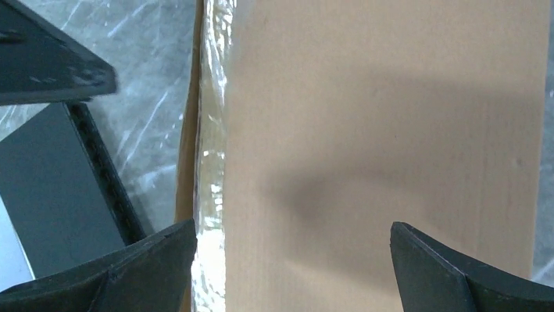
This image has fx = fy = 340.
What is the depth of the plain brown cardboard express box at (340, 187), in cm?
17.6
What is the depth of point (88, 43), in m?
0.297
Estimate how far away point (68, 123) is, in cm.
27.5
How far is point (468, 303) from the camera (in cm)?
7.7
